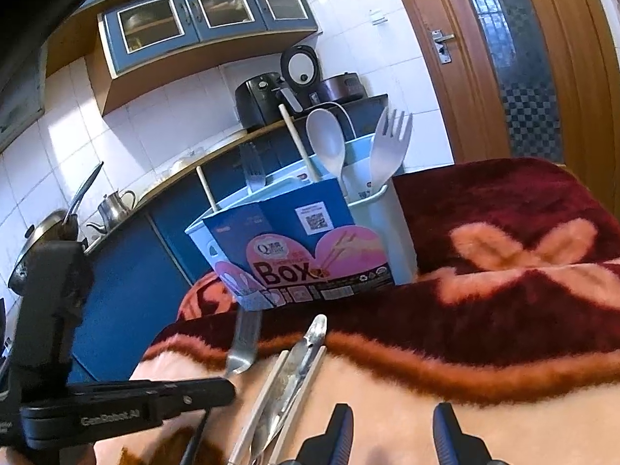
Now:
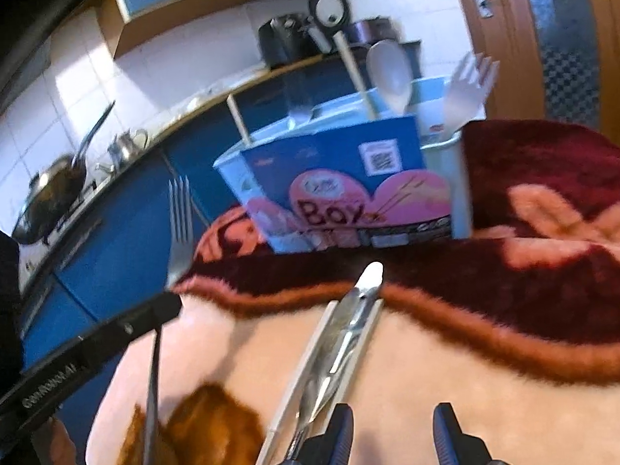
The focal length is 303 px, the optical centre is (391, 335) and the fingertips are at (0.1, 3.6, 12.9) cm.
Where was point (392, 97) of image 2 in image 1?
[330, 160]
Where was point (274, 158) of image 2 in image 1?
[229, 225]
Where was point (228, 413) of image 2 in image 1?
[198, 452]
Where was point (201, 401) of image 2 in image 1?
[177, 444]
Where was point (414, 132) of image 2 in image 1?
[339, 192]
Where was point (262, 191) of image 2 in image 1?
[224, 255]
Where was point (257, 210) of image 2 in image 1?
[223, 272]
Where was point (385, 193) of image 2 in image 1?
[323, 250]
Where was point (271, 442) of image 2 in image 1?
out of view
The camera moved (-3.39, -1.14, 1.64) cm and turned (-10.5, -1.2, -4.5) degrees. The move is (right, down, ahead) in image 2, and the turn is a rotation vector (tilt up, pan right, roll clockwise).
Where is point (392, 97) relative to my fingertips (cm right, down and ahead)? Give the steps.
Match in image 1: (330, 160)
Lens distortion: too large to triangulate
Depth ~ 16.6 cm
Right of the camera ~ 0.1 cm
Down from the camera ~ -17.0 cm
Offset = (right, down, depth) - fingertips = (0.1, -17.0, 16.6) - (0.1, 3.6, 12.9) = (0.0, -20.6, 3.7) cm
If I closed now, would that point be between the fingertips? no
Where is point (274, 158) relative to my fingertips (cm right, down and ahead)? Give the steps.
Match in image 1: (229, 225)
Lens distortion: too large to triangulate
Depth ~ 16.0 cm
Right of the camera ~ -7.5 cm
Down from the camera ~ -11.4 cm
Offset = (right, down, depth) - fingertips = (-7.5, -11.4, 16.0) - (0.1, 3.6, 12.9) = (-7.6, -15.0, 3.1) cm
If I closed now, would that point be between the fingertips? no
